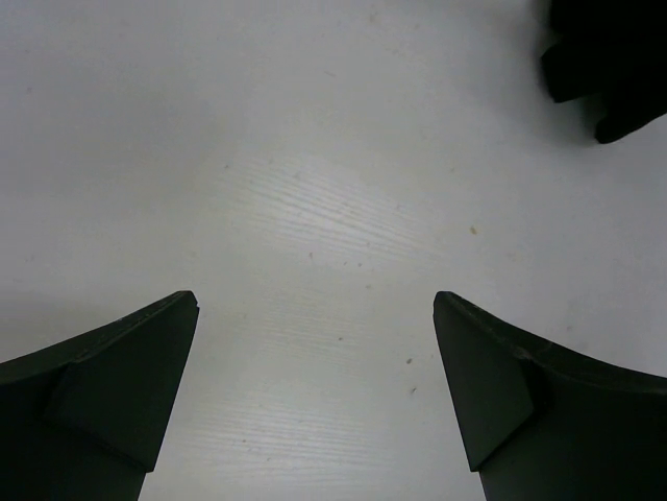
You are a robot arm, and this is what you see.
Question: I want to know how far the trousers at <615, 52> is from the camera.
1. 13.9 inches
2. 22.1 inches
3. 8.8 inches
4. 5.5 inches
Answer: 1

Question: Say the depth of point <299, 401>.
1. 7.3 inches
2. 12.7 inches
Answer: 2

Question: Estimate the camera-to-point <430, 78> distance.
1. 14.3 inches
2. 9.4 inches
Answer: 1

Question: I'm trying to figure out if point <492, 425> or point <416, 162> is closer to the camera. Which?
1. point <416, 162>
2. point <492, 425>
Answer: 2

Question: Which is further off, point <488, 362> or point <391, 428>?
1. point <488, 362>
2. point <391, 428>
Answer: 2

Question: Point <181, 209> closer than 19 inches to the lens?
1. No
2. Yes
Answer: 2

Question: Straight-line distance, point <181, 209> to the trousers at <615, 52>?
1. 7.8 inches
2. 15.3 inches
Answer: 2

